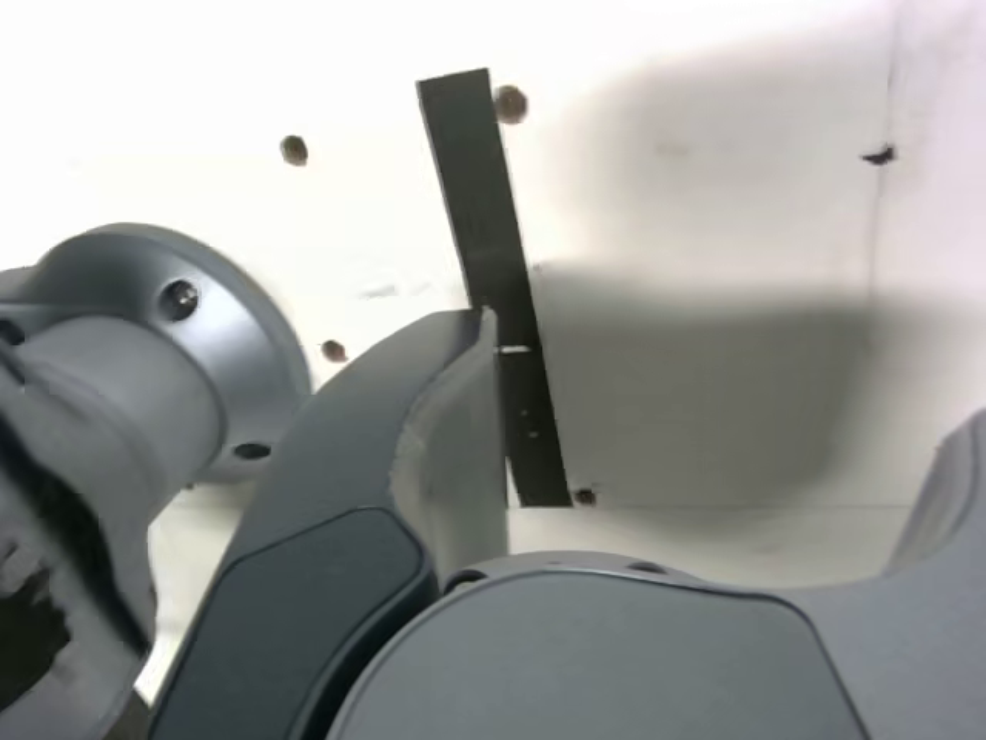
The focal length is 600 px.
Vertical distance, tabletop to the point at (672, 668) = 132 millimetres
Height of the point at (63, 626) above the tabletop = 98 millimetres
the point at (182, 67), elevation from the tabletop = 0 millimetres
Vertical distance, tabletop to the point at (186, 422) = 37 millimetres
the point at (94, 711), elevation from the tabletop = 104 millimetres
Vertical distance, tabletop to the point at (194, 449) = 38 millimetres
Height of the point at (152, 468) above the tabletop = 56 millimetres
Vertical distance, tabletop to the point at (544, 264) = 0 millimetres
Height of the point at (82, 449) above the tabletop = 70 millimetres
